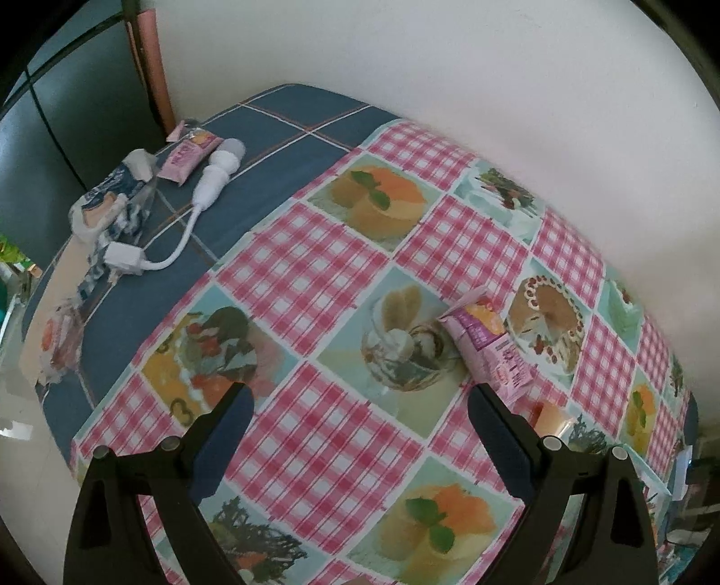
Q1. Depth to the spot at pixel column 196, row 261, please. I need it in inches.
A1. 9.5 inches

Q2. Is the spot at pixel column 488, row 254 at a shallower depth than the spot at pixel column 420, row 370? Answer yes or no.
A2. no

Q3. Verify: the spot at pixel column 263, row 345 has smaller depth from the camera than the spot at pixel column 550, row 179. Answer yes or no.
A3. yes

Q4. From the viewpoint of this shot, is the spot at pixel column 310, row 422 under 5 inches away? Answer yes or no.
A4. no

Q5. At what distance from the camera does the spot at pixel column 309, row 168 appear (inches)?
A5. 11.9 inches

